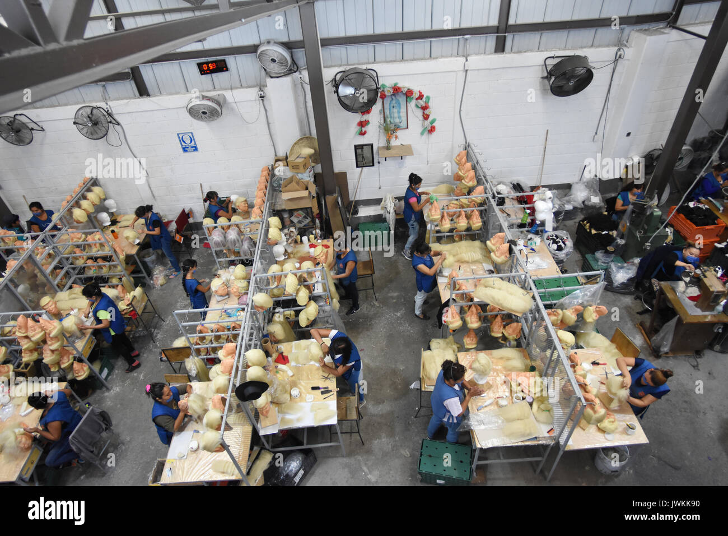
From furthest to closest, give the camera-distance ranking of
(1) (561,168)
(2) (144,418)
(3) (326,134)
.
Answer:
(1) (561,168) → (3) (326,134) → (2) (144,418)

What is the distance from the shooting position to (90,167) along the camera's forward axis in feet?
29.4

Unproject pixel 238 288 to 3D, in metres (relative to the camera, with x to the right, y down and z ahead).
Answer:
(-2.01, 0.33, 6.62)

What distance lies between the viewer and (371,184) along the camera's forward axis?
9539 millimetres

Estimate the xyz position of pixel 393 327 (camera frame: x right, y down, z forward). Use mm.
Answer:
(538, 1081, 7594)

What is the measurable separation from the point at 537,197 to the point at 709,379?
3.88m

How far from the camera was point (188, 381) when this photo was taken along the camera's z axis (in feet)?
19.8

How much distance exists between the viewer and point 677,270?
6.99m

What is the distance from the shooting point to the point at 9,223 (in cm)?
858

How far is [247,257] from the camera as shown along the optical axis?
24.2ft

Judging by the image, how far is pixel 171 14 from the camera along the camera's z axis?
7.48m

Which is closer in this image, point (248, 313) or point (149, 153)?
point (248, 313)

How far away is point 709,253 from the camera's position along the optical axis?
7918mm

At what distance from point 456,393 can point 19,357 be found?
266 inches

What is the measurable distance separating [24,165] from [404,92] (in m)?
8.15

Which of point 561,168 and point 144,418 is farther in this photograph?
point 561,168

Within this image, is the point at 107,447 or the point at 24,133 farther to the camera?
the point at 24,133

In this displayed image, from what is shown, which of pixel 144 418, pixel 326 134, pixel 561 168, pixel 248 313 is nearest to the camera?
pixel 248 313

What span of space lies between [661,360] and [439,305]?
3678 millimetres

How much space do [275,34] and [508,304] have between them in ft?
20.8

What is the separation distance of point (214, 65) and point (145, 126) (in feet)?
6.35

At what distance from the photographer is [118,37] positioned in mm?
1911

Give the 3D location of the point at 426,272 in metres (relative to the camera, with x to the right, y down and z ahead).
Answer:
(1.00, 0.08, 6.62)
